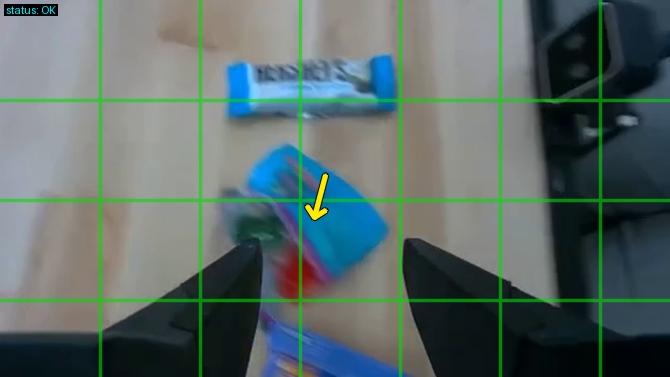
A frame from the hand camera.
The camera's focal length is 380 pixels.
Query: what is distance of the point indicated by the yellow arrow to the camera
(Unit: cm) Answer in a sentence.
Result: The depth is 18.7 cm.
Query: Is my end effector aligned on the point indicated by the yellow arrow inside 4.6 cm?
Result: Yes.
